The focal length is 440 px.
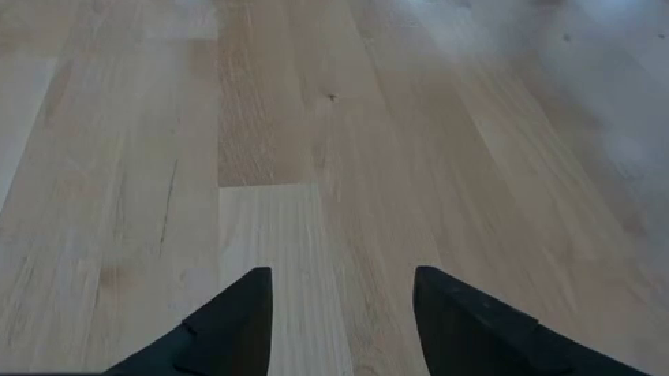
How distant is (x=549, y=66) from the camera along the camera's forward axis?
0.944 ft

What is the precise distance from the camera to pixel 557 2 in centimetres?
34.8

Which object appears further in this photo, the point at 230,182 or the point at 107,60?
the point at 107,60

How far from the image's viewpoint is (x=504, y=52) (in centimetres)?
29.1

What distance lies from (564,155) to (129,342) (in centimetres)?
21.7

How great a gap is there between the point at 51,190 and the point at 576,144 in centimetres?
25.3

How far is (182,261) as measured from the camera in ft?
0.535

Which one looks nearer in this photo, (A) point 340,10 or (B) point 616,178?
(B) point 616,178

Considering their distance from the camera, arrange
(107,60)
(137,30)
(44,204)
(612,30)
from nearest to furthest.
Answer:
(44,204) < (107,60) < (137,30) < (612,30)

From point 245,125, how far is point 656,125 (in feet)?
0.742

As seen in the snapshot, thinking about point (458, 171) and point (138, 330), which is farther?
point (458, 171)

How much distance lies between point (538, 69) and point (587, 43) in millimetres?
58

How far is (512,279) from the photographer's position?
178mm

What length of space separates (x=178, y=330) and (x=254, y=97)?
0.178m

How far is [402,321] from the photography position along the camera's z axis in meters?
0.160

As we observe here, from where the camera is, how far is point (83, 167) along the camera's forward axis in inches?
7.36

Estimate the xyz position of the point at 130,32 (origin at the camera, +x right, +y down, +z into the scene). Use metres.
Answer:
(-0.122, -0.093, 0.259)

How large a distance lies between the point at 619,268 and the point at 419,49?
164 mm

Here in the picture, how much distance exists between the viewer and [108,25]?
0.858 ft

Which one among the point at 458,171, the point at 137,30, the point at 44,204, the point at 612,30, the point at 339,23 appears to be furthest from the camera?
the point at 612,30

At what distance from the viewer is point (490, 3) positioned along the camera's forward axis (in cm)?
33.5

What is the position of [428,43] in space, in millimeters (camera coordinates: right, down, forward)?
(58, -91, 288)

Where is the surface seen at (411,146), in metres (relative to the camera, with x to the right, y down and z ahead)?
(0.037, -0.020, 0.223)
